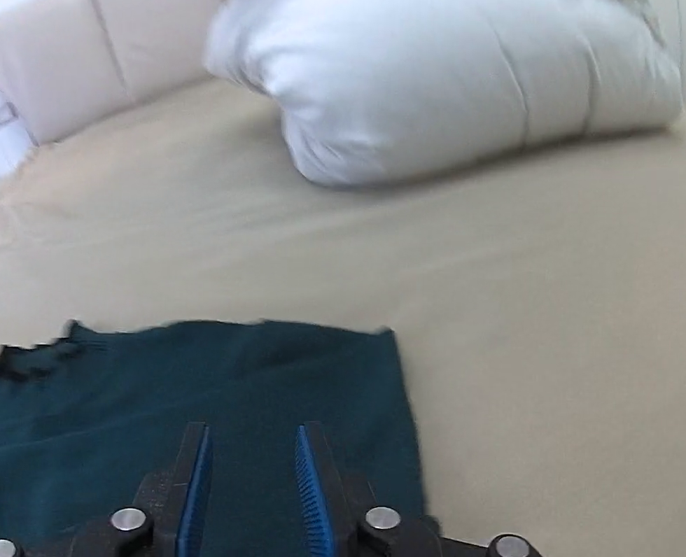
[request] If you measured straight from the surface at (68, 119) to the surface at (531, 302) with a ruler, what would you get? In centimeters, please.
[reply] Estimated: 157.1 cm.
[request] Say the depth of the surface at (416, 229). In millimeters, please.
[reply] I'd estimate 339 mm.
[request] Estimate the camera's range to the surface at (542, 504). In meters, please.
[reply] About 0.156 m.
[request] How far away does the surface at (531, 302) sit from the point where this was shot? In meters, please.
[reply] Roughly 0.256 m from the viewpoint.
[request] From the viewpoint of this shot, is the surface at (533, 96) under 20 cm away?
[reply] No.
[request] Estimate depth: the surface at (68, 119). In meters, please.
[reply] Maybe 1.238 m.
